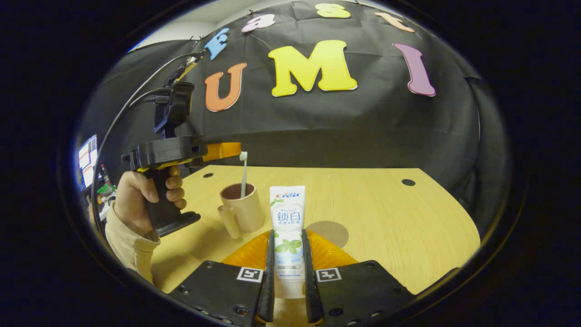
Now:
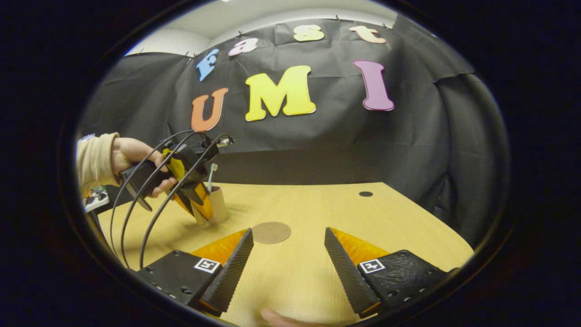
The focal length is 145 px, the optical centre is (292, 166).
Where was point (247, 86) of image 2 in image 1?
[271, 59]
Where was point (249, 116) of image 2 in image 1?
[276, 91]
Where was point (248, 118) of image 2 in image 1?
[275, 93]
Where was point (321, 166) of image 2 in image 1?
[362, 149]
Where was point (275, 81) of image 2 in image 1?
[305, 54]
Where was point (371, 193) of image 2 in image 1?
[413, 182]
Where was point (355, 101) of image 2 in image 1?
[399, 81]
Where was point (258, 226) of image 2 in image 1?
[309, 227]
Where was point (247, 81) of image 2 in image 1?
[270, 54]
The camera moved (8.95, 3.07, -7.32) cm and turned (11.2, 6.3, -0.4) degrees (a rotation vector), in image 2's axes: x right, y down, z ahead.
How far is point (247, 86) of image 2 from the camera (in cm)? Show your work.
Same point in image 1: (271, 59)
Lens distortion: too large to triangulate
Depth ~ 64.1 cm
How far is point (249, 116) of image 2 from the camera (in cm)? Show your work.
Same point in image 1: (276, 91)
Lens distortion: too large to triangulate
Depth ~ 66.1 cm
